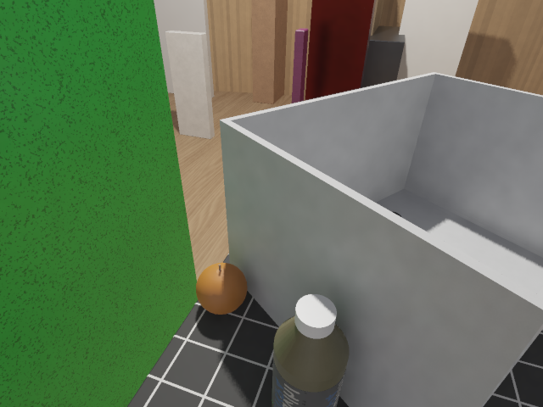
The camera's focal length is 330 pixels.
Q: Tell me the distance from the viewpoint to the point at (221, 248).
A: About 1.594 meters
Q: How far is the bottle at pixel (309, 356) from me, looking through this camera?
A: About 0.244 meters
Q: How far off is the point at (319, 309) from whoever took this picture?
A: About 0.246 meters
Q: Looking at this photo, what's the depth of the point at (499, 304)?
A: About 0.168 meters
